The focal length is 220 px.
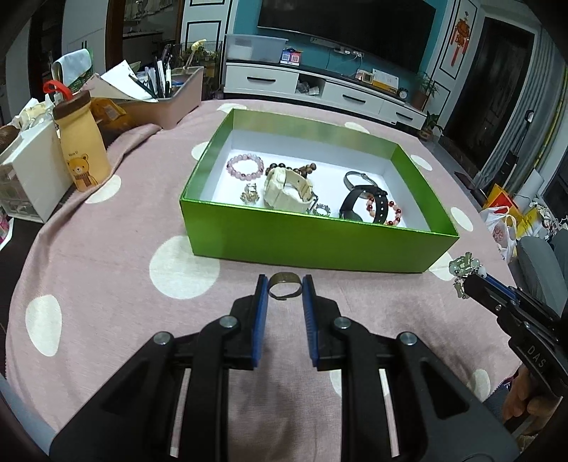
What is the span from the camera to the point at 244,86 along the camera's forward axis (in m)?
1.518

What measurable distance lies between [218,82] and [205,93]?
0.176 metres

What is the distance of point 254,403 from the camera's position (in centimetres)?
12.4

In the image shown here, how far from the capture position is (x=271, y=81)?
150.7 centimetres

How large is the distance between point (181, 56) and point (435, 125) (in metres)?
2.846

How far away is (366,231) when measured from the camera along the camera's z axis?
0.168 metres

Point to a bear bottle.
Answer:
(82, 142)

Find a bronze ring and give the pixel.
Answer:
(284, 284)

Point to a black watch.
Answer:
[359,204]

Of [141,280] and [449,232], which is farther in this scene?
[449,232]

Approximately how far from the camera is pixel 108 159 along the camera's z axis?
0.246 metres

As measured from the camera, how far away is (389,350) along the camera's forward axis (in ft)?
0.214

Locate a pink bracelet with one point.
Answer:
(245, 165)

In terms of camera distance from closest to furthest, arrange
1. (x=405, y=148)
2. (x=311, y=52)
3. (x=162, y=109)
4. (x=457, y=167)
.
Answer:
(x=162, y=109), (x=405, y=148), (x=311, y=52), (x=457, y=167)

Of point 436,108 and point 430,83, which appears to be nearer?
point 430,83

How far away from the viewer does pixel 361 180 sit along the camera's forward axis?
0.337 m

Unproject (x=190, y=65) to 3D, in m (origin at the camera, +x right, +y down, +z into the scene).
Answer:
(-0.778, -1.326, 1.330)

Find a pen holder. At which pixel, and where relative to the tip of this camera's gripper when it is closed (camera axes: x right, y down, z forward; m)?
[174, 103], offset (-0.208, -0.266, 0.200)

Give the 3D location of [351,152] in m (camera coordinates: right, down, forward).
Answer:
(0.109, -0.118, 0.330)

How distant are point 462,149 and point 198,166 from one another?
10.208ft

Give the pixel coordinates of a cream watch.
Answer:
(288, 190)

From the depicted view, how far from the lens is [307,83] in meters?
1.614

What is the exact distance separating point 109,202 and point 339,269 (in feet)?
0.964
